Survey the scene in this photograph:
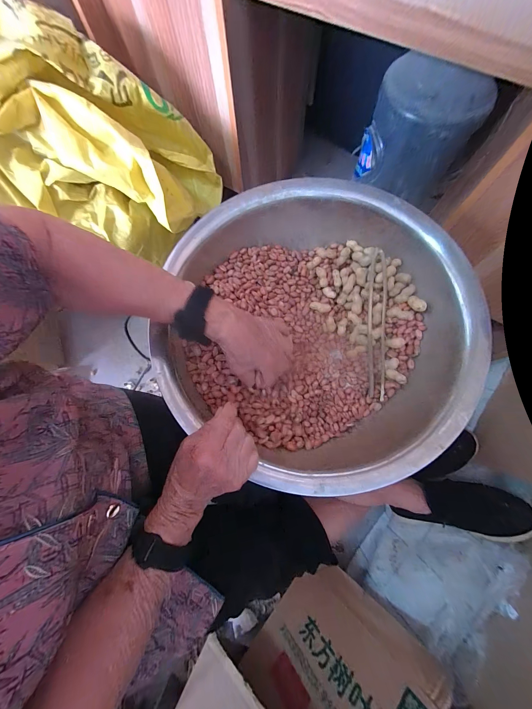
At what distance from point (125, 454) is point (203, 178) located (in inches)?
24.56

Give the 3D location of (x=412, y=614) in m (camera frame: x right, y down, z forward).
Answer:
(0.259, 0.460, 0.442)

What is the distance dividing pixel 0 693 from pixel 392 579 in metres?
0.570

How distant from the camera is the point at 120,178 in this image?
1.587 ft

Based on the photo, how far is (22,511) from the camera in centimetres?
17.9

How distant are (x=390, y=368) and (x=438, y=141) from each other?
0.520 m

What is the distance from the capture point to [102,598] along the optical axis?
0.233m

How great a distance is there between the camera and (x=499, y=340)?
588 millimetres

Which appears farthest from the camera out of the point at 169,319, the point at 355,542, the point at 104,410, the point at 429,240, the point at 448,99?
the point at 355,542

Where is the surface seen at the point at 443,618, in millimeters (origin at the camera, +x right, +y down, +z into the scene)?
(296, 442, 419)

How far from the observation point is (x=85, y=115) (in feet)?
1.505

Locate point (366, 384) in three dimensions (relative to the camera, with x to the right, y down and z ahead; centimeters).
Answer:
(17.7, 5.3, 44.1)

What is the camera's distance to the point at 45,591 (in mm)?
166

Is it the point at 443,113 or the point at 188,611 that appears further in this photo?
the point at 443,113

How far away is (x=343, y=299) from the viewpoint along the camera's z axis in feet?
1.495

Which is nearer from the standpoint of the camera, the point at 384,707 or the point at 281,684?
the point at 384,707

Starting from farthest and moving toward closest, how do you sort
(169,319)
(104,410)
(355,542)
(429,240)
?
(355,542)
(429,240)
(104,410)
(169,319)

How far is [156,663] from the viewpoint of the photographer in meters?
0.282

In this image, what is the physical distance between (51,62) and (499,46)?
2.128 feet

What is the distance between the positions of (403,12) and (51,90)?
55.8 centimetres

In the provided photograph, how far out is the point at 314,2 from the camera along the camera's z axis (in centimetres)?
33.8

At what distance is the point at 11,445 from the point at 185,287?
0.650 ft

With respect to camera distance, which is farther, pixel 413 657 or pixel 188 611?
pixel 413 657
